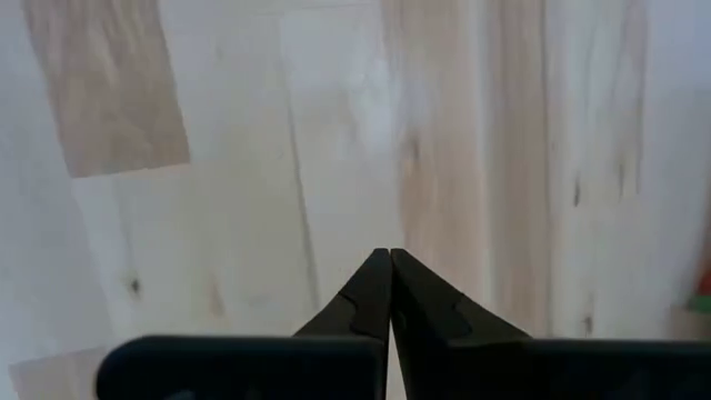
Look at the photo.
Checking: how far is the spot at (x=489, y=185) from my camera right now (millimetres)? Maybe 174 mm.
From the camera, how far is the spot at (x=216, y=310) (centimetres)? Approximately 16.3 cm.
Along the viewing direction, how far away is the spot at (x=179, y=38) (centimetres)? It's roughly 14.1 cm from the lens.
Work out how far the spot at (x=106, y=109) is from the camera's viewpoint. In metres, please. I'd estimate 0.141 m.
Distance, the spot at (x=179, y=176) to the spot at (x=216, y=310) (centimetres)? They're about 6.2 cm apart.
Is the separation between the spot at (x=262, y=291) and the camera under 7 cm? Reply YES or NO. NO.
